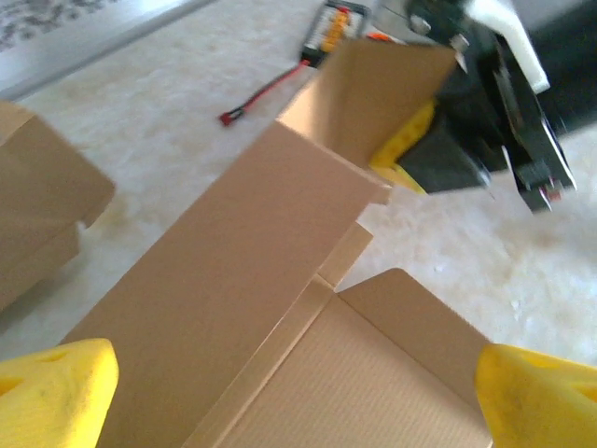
which one is more distant the surface at [237, 322] or the surface at [590, 286]
Answer in a sentence.
Of the pair the surface at [237, 322] and the surface at [590, 286], the one farther out is the surface at [590, 286].
At what distance from the camera does the surface at [76, 273] appear? [cm] A rough figure will do. Answer in a sentence.
From the viewpoint of this photo, the surface at [76, 273] is 33 centimetres away.
Determine the distance from the surface at [590, 286] to the surface at [237, 322]. [cm] A rough figure will do. Answer in a sentence.
The distance of the surface at [590, 286] from the surface at [237, 322] is about 38 centimetres.
distance camera the surface at [107, 38]
[cm] A rough figure will do. Answer in a sentence.
The camera sees the surface at [107, 38] at a depth of 50 centimetres.
